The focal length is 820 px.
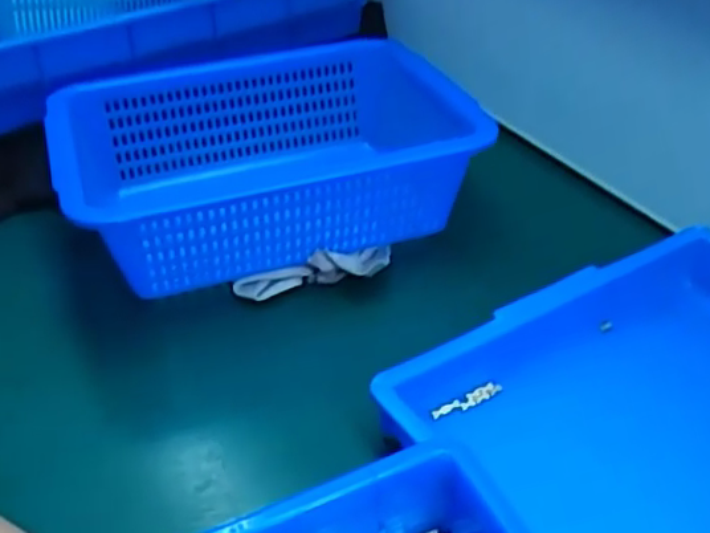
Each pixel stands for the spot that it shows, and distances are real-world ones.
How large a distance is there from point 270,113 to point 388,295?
0.720 ft

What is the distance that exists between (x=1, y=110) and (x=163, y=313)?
249 mm

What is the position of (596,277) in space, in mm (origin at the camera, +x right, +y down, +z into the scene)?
(163, 8, 548)

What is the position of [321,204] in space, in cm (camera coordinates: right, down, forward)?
(-2.3, -4.3, 56.6)

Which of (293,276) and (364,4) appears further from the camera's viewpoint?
(364,4)

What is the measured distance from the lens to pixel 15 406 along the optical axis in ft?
1.78

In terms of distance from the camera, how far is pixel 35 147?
716 millimetres

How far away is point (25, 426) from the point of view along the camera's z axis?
551 millimetres

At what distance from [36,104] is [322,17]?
29.4cm

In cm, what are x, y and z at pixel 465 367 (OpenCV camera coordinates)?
(6.8, 6.3, 50.4)

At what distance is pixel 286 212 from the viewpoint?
55.9 centimetres

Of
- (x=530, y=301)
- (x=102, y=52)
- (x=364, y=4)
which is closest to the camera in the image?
(x=530, y=301)

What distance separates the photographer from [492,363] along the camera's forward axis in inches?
20.39

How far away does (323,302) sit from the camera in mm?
616

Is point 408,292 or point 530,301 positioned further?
point 408,292

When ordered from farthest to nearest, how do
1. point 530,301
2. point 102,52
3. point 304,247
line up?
point 102,52 → point 304,247 → point 530,301

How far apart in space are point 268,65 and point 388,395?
0.35 m

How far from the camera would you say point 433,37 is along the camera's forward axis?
864mm

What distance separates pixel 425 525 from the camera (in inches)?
17.21

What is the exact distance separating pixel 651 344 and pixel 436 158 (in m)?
0.21

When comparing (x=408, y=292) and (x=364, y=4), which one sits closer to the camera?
(x=408, y=292)

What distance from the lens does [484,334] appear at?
0.50 metres

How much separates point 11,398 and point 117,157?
0.24 metres
